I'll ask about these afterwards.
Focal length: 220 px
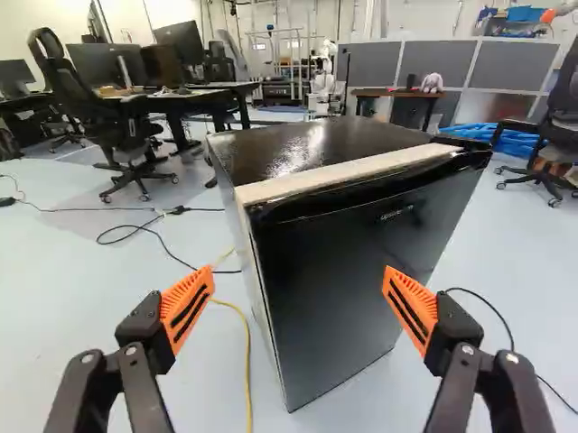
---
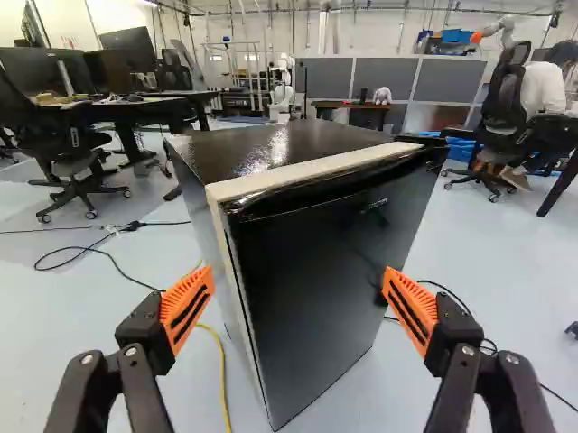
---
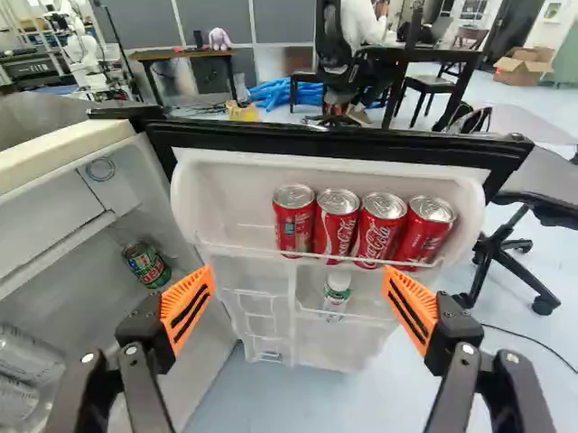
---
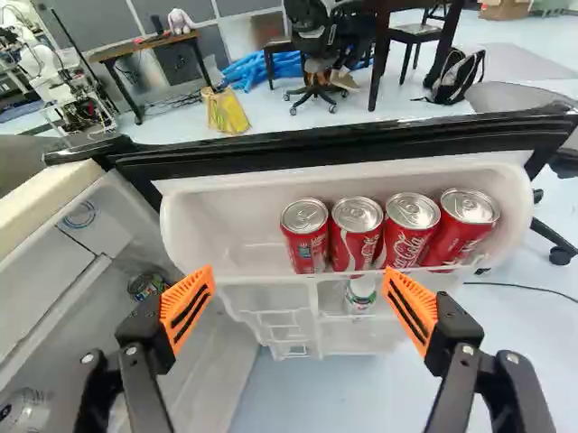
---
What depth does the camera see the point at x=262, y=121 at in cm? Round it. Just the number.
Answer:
210
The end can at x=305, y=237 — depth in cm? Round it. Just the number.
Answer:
23
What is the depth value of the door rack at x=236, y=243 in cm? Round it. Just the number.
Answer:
33
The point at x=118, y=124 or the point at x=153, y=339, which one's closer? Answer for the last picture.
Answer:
point at x=153, y=339
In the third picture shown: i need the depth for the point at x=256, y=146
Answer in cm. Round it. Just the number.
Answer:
27
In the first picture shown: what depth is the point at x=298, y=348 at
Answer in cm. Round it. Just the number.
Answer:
47
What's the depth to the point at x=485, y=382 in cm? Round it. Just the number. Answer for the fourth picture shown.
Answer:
10
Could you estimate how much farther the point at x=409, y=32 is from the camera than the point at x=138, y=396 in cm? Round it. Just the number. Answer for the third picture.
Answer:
148
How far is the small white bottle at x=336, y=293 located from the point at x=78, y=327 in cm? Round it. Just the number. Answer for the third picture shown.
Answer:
54
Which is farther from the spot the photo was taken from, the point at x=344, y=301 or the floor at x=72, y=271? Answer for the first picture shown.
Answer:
floor at x=72, y=271
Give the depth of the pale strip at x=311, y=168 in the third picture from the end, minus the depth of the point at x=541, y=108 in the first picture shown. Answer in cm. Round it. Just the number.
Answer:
-235
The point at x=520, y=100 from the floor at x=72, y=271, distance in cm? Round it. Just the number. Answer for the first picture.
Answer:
489
